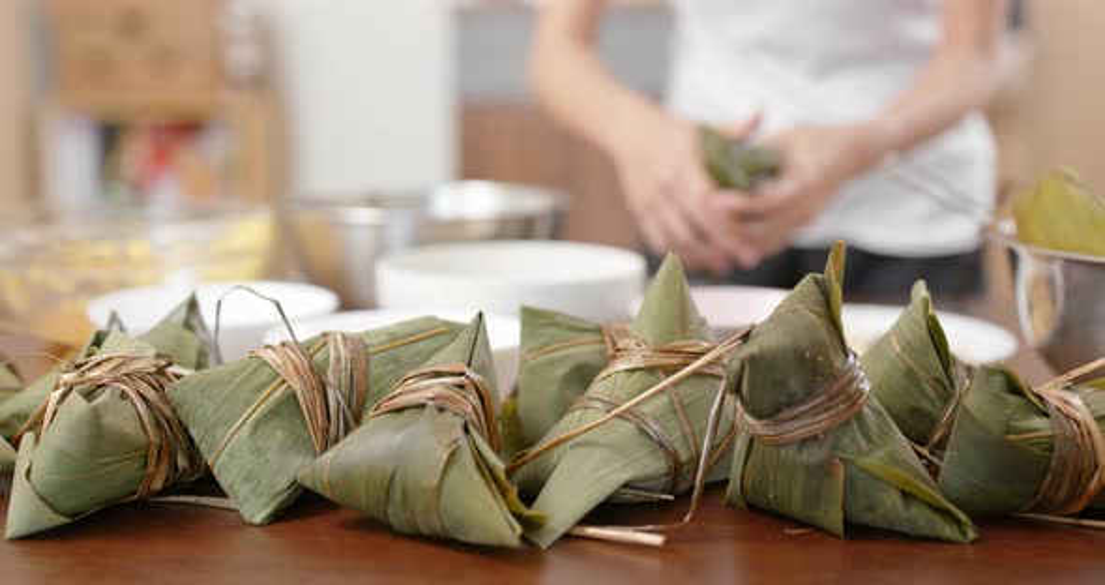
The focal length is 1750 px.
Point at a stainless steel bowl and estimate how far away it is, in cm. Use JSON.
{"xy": [409, 225], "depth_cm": 135.3}
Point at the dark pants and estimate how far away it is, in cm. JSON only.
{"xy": [864, 274], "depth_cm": 177.0}
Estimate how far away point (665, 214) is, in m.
1.529
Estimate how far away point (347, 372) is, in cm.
87.8
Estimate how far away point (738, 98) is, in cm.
183.0
